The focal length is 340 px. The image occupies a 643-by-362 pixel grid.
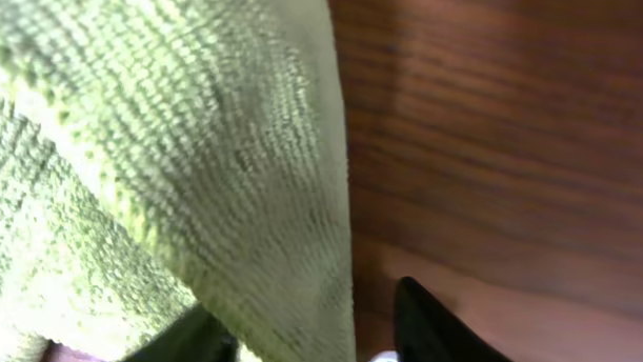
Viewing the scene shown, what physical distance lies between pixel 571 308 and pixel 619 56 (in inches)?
3.11

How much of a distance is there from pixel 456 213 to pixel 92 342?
12.5 centimetres

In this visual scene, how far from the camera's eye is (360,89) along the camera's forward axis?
0.343ft

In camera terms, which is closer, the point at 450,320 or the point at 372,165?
the point at 450,320

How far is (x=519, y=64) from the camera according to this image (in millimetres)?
101

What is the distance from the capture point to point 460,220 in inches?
4.28

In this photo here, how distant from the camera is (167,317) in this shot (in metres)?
0.108

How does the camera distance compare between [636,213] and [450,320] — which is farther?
[636,213]

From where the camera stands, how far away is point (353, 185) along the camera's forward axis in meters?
0.109

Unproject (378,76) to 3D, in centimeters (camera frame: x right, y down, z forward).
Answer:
(1.7, -3.2, 10.4)

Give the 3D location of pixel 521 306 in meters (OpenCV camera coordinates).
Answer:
(0.066, 0.041, 0.112)

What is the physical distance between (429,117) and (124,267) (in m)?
0.104

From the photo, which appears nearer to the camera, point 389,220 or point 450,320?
point 450,320

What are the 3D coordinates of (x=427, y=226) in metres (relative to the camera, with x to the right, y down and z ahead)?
(0.034, 0.015, 0.109)

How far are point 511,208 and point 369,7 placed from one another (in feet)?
0.248

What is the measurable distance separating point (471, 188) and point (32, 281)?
13.9 centimetres

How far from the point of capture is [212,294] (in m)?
0.063

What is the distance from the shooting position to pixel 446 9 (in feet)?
0.328

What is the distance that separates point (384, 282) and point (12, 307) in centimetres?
11.9

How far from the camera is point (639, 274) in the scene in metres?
0.109

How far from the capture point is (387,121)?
106mm
